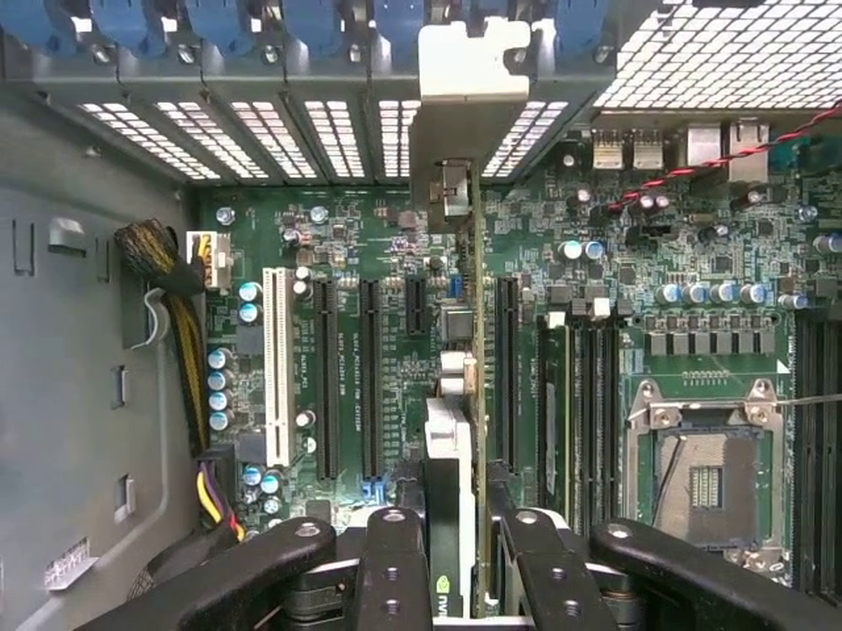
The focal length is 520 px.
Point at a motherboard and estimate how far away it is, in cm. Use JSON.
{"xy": [641, 322], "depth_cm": 24.2}
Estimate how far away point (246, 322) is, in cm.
23.1
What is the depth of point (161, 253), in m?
0.166
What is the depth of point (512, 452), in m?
0.238
